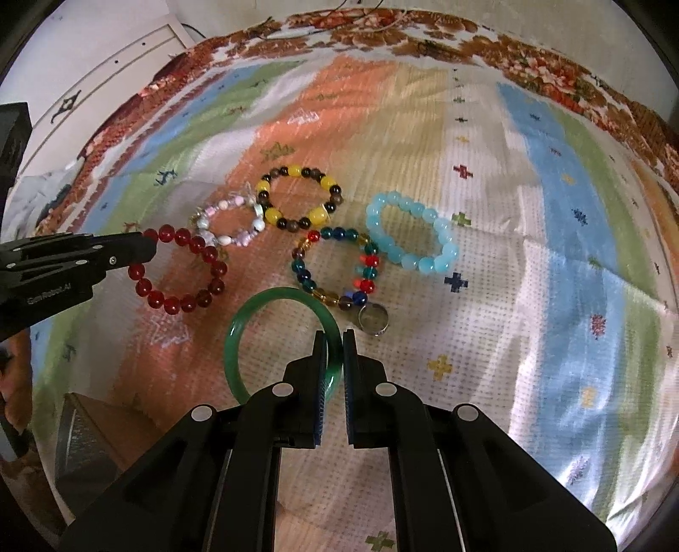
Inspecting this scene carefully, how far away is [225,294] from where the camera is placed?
0.180m

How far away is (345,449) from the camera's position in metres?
0.126

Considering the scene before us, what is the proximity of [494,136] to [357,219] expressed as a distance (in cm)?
21.0

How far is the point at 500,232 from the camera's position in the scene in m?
0.175

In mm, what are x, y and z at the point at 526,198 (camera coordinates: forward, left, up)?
(186, -173, 73)

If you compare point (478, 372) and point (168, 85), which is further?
point (168, 85)

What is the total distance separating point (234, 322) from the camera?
0.423ft

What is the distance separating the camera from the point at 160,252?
204 mm

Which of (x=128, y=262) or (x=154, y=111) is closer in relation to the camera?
(x=128, y=262)

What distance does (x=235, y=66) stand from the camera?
1.533 ft

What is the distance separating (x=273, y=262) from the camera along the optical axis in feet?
0.619

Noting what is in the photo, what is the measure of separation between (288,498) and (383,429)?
0.107 metres

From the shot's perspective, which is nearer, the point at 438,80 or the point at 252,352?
the point at 252,352

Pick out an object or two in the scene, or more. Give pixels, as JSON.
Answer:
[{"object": "white cabinet", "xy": [106, 67]}, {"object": "pastel charm bracelet", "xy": [212, 212]}, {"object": "yellow-and-dark bead bracelet", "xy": [323, 185]}, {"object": "green bangle", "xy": [250, 314]}, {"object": "brown box", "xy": [97, 425]}, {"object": "light blue bead bracelet", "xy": [441, 251]}]

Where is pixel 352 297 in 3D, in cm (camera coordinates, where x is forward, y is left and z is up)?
(16.9, -0.9, -1.2)

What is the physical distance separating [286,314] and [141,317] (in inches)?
5.25

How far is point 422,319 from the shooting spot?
0.513 feet

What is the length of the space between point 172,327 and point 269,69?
1.737 feet
